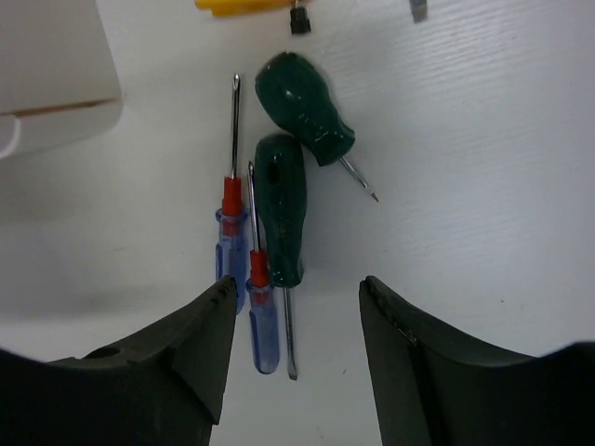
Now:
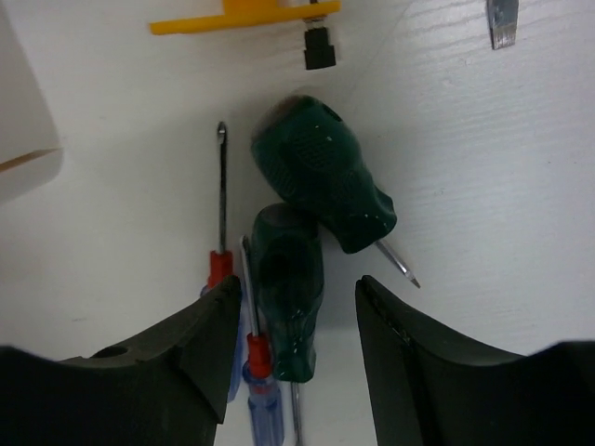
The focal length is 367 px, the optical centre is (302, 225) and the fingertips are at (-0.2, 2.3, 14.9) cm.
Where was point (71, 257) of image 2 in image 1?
[119, 192]
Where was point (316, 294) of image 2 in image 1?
[301, 204]
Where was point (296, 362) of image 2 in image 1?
[287, 265]
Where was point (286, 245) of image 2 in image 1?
[279, 165]
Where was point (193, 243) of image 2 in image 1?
[213, 172]
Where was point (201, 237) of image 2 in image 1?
[218, 166]
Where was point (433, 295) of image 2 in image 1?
[390, 210]
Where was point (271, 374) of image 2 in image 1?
[268, 284]
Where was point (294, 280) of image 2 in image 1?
[284, 193]
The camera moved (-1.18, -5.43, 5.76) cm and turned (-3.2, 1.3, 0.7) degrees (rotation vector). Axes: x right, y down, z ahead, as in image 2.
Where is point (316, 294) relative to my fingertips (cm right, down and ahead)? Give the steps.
In image 1: (301, 204)
Lens distortion: small
With the camera's turn undone = (301, 204) rotated by (3.2, -1.3, -0.7) degrees = (292, 183)
Parallax in y = 183 − 294 = -111 px
Pixels from centre = 183 − 225 = -42 px
Depth = (focal length × move down − pixels from centre × move ahead) ÷ parallax = (367 × (-5.43) − (-42) × 5.76) ÷ (-111) = (-1992.81 − (-241.92)) ÷ (-111) = -1750.89 ÷ (-111) = 15.8 cm
Right of the camera = (x − centre x) × depth ÷ focal length = (316 − 302) × 15.8 ÷ 367 = 0.6 cm
Down from the camera = (y − centre y) × depth ÷ focal length = (294 − 225) × 15.8 ÷ 367 = 3.0 cm
From the fingertips = (right, down, depth) − fingertips = (0.6, 3.0, 15.8) − (-0.2, 2.3, 14.9) = (0.8, 0.7, 0.9) cm
Between the fingers? maybe
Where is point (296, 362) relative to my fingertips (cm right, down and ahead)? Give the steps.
In image 1: (287, 265)
Lens distortion: small
With the camera's turn undone = (287, 265) rotated by (3.2, -1.3, -0.7) degrees = (279, 245)
Parallax in y = 245 − 362 = -117 px
Pixels from centre = 245 − 225 = 20 px
Depth = (focal length × move down − pixels from centre × move ahead) ÷ parallax = (367 × (-5.43) − 20 × 5.76) ÷ (-117) = (-1992.81 − 115.2) ÷ (-117) = -2108.01 ÷ (-117) = 18.0 cm
Right of the camera = (x − centre x) × depth ÷ focal length = (296 − 302) × 18.0 ÷ 367 = -0.3 cm
Down from the camera = (y − centre y) × depth ÷ focal length = (362 − 225) × 18.0 ÷ 367 = 6.7 cm
From the fingertips = (right, down, depth) − fingertips = (-0.3, 6.7, 18.0) − (-0.2, 2.3, 14.9) = (-0.1, 4.4, 3.1) cm
Between the fingers? no
